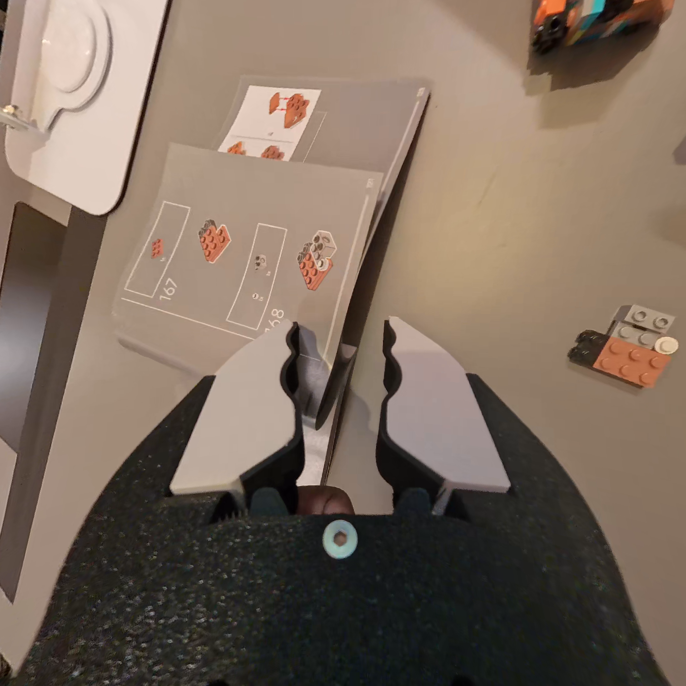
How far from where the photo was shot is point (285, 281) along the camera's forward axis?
0.146 meters

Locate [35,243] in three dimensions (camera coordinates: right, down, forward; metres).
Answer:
(-0.300, -0.097, 0.281)

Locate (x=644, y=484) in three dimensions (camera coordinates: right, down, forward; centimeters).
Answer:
(14.7, 6.9, 14.0)

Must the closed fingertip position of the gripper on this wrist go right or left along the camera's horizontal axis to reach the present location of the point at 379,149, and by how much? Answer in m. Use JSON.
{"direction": "right", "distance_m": 0.020}

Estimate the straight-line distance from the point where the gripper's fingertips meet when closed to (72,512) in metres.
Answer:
0.360

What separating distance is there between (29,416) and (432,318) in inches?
16.49

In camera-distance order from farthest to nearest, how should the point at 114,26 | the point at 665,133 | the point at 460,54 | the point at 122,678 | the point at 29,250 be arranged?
the point at 29,250, the point at 114,26, the point at 460,54, the point at 665,133, the point at 122,678

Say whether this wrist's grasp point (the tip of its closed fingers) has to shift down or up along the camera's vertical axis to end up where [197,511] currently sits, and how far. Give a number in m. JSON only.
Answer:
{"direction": "down", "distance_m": 0.043}

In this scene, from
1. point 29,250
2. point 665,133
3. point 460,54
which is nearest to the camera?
point 665,133

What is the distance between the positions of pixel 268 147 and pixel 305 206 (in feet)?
0.204

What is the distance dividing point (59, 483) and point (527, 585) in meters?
0.420

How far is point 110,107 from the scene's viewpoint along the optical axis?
0.758ft

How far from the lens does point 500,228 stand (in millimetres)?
153

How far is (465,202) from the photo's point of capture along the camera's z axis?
158 mm

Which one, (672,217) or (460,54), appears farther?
(460,54)

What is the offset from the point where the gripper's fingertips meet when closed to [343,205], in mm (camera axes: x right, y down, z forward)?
(1, -57, -5)

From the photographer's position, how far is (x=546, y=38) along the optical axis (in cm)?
12.8

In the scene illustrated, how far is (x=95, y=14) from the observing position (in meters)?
0.223

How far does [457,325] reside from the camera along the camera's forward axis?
0.163m

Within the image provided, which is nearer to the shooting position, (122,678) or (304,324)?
(122,678)

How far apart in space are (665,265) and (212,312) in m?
0.219

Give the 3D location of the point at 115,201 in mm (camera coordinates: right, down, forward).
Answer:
(-188, -117, 237)

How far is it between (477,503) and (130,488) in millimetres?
73

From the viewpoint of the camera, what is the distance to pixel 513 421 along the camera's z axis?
7.6 cm

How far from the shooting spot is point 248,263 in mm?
151

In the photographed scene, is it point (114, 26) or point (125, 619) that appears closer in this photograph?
point (125, 619)

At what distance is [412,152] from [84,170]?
27.6cm
